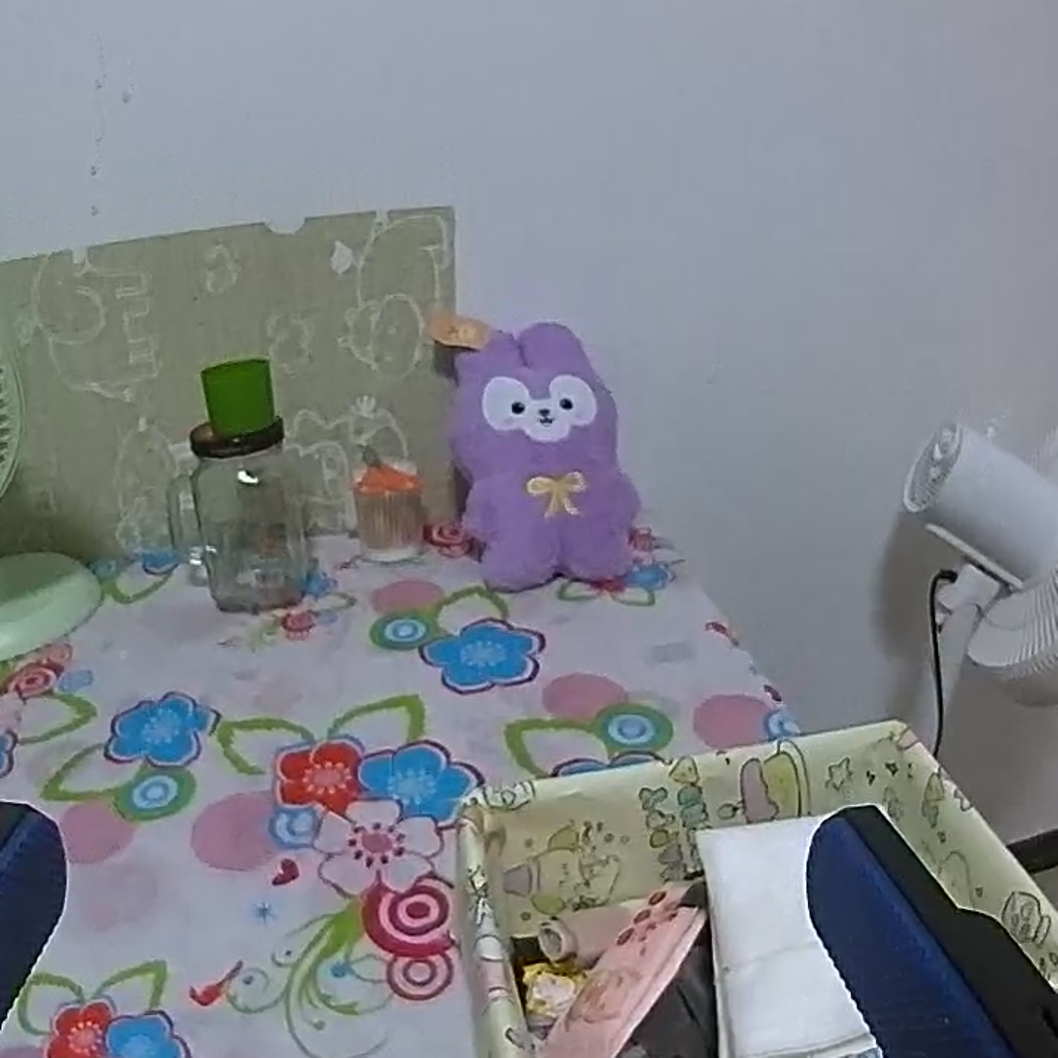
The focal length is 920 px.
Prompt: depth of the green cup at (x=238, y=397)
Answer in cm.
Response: It's 64.8 cm away.

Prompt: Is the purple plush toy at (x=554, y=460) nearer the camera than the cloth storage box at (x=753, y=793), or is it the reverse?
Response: The cloth storage box.

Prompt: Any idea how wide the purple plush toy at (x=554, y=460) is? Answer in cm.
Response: Something like 13.6 cm.

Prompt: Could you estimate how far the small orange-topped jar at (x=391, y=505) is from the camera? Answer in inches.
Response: Somewhere near 29.0 in.

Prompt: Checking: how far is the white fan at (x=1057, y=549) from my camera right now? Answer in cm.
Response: It's about 68.2 cm away.

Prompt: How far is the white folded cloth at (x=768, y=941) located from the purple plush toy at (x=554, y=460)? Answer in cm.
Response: About 48.0 cm, straight-line.

